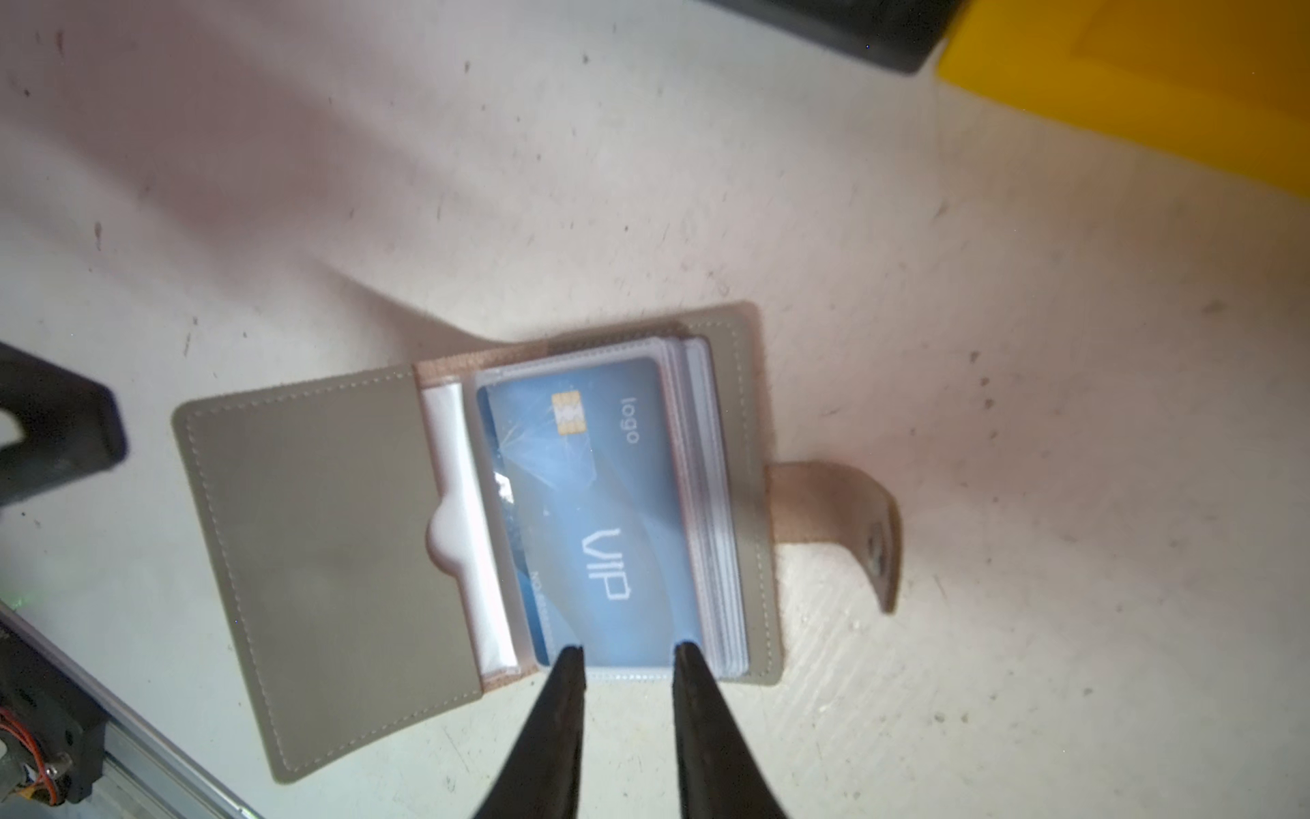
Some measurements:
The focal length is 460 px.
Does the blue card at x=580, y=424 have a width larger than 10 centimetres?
nope

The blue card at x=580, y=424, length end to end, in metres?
about 0.090 metres

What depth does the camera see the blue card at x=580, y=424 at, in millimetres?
about 130 millimetres

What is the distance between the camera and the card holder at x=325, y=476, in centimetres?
about 12.9 centimetres

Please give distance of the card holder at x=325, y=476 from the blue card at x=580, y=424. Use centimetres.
about 7.3 centimetres

